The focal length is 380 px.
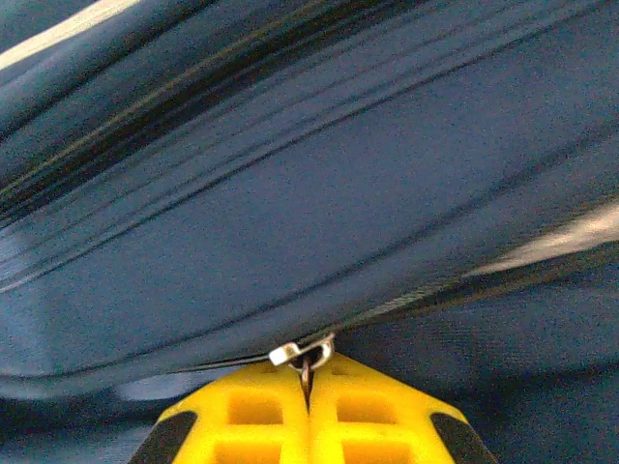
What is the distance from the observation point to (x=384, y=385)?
0.073m

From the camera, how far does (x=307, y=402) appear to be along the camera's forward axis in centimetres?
6.9

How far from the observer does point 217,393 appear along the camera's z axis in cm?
6.9

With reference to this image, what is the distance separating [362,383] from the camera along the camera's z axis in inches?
2.90

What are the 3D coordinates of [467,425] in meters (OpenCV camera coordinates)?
(0.025, 0.032, 0.060)

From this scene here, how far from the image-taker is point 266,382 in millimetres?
74

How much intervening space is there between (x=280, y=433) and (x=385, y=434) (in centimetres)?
1.6

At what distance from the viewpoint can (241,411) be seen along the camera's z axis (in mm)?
71

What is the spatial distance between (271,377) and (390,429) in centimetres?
2.7

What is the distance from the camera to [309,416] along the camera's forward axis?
2.51 inches

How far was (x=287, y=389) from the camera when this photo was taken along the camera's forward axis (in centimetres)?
7.2

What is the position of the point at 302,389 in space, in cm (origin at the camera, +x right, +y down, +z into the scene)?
(-0.2, 3.1, 7.3)

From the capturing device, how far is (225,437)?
5.8 centimetres

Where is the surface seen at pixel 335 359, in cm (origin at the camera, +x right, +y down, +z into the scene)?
(0.5, 2.9, 8.4)
